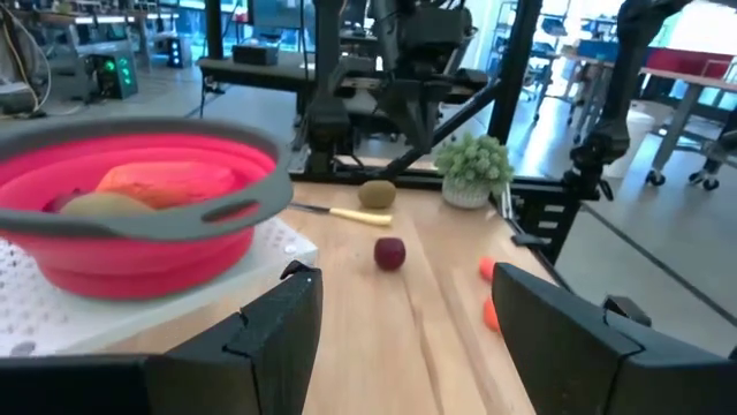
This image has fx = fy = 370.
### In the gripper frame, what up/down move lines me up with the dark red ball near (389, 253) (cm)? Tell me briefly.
Move 17.6 cm down.

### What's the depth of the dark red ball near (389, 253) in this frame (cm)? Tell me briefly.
That's 51.7 cm.

